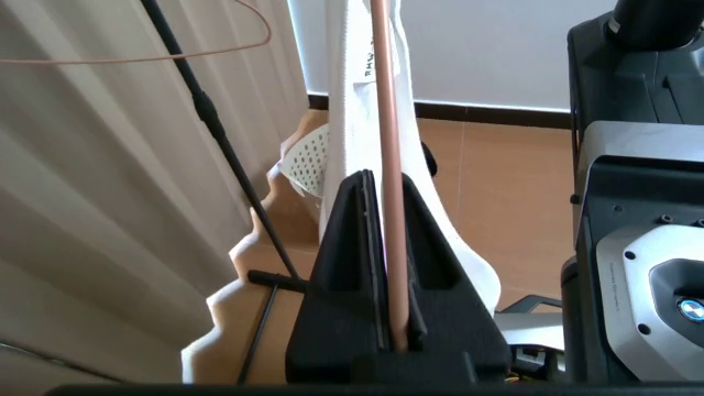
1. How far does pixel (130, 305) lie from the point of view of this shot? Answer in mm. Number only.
845
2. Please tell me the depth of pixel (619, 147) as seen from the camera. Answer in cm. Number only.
35.8
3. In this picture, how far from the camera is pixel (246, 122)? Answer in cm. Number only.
125.2
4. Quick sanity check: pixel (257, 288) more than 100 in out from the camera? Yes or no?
no
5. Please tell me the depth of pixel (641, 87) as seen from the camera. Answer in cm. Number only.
39.5
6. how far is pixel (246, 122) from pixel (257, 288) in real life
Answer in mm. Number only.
589
